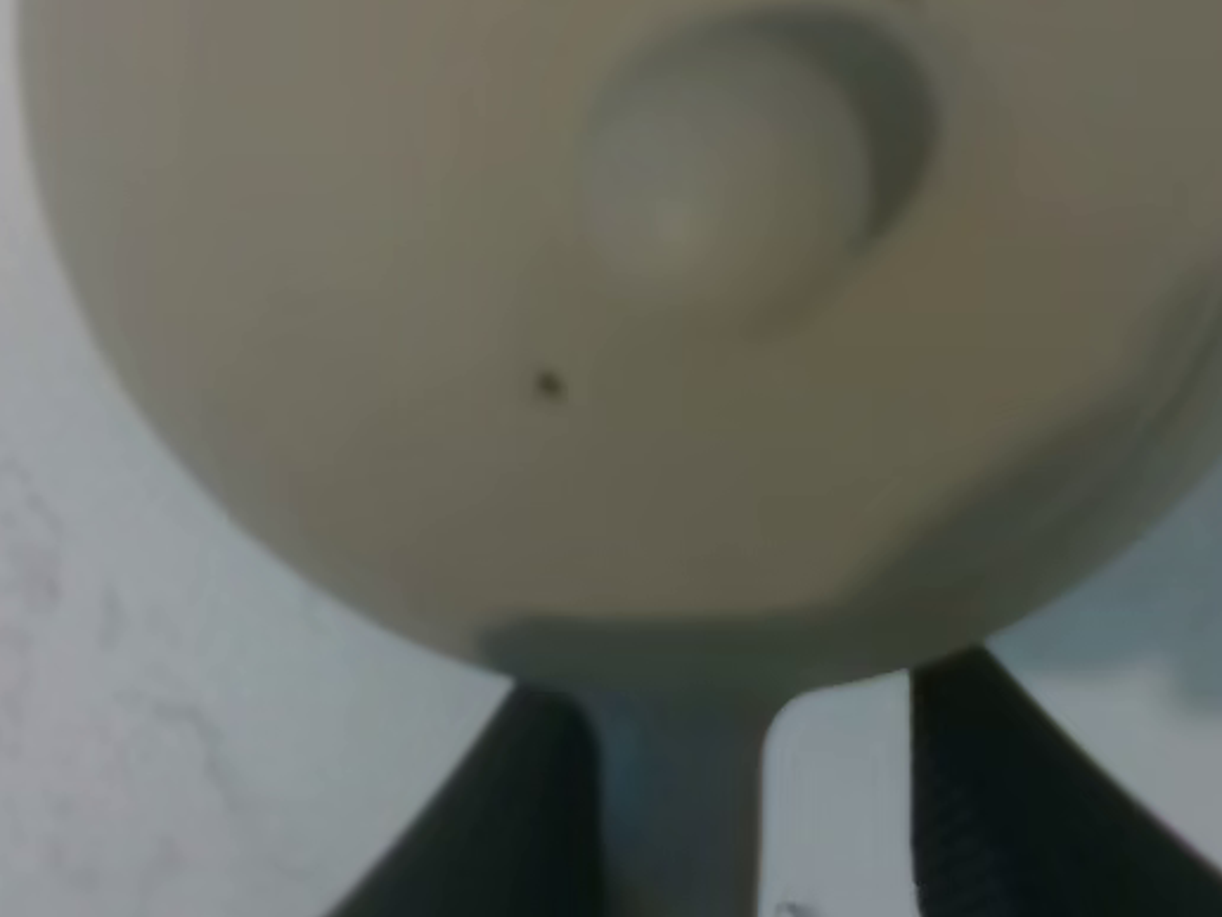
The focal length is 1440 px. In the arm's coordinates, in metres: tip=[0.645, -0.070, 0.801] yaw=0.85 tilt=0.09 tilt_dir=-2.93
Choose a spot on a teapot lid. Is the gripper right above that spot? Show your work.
Teapot lid: at (683, 186)
Spot straight below the gripper: (717, 712)
Gap right in the picture ≈ -0.002 m
Gap up in the picture ≈ 0.051 m
Picture right, in the arm's axes = (cos(yaw), sin(yaw)) = (cos(0.85), sin(0.85)) = (0.660, 0.751)
Picture up, in the arm's axes = (-sin(yaw), cos(yaw)) = (-0.751, 0.660)
Move = gap right × picture right + gap up × picture up = -0.002 × (0.660, 0.751) + 0.051 × (-0.751, 0.660) = (-0.040, 0.032) m
Goal = tip + move = (0.645, -0.070) + (-0.040, 0.032) = (0.605, -0.038) m
Distance to move = √((-0.040)² + 0.032²) = 0.051 m
Lined up (within 0.02 m)? 0.051 ≥ 0.02, so no
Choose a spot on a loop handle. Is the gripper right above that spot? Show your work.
Loop handle: at (683, 804)
Spot straight below the gripper: (717, 712)
Gap right in the picture ≈ -0.002 m
Gap up in the picture ≈ 0.007 m, after correcting for the viewing angle (in raw pixels, the point is below the landing spot)
Picture right, in the arm's axes = (cos(yaw), sin(yaw)) = (cos(0.85), sin(0.85)) = (0.660, 0.751)
Picture up, in the arm's axes = (-sin(yaw), cos(yaw)) = (-0.751, 0.660)
Move = gap right × picture right + gap up × picture up = -0.002 × (0.660, 0.751) + 0.007 × (-0.751, 0.660) = (-0.007, 0.003) m
Goal = tip + move = (0.645, -0.070) + (-0.007, 0.003) = (0.638, -0.067) m
Distance to move = √((-0.007)² + 0.003²) = 0.008 m
Lined up (within 0.02 m)? 0.008 < 0.02, so yes
